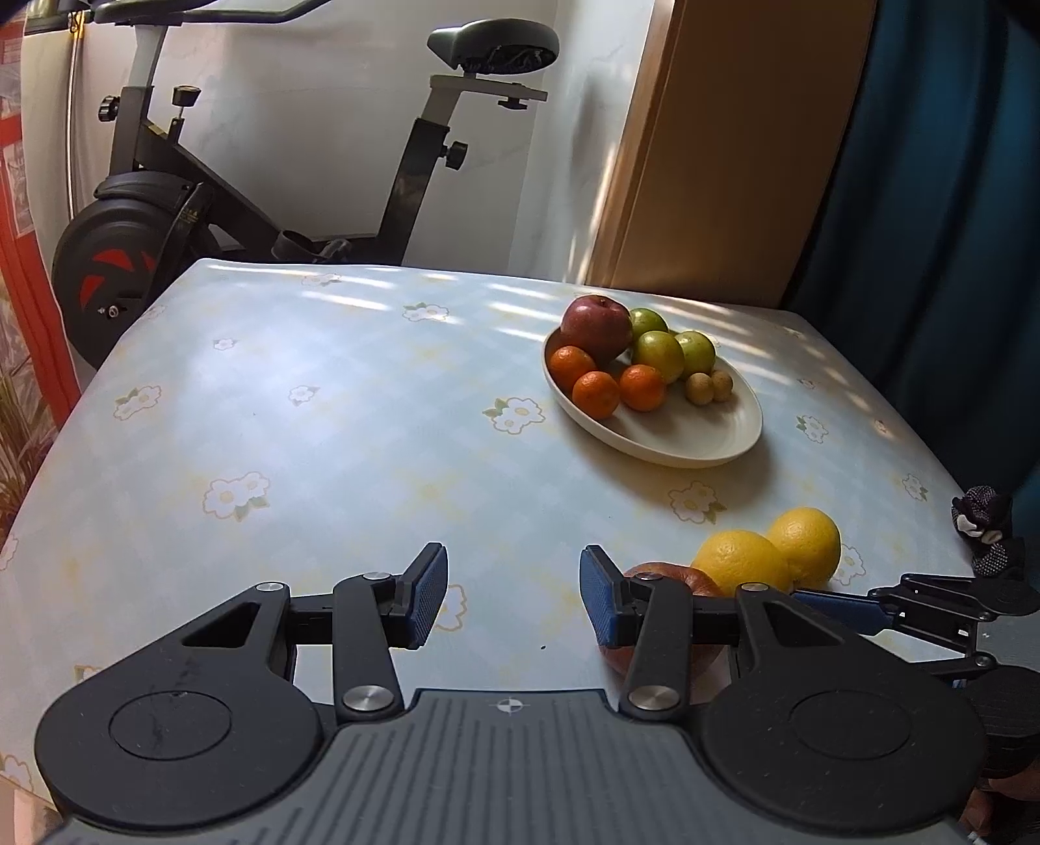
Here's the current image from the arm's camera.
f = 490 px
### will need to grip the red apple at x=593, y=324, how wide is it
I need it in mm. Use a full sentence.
The red apple at x=593, y=324 is approximately 60 mm in width.

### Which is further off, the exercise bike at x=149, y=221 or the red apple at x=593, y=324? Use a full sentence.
Between the red apple at x=593, y=324 and the exercise bike at x=149, y=221, the one that lies farther from the camera is the exercise bike.

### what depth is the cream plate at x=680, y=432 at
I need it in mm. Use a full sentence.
The depth of the cream plate at x=680, y=432 is 375 mm.

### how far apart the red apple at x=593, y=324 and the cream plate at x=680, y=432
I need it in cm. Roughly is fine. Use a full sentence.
The actual distance between the red apple at x=593, y=324 and the cream plate at x=680, y=432 is close to 11 cm.

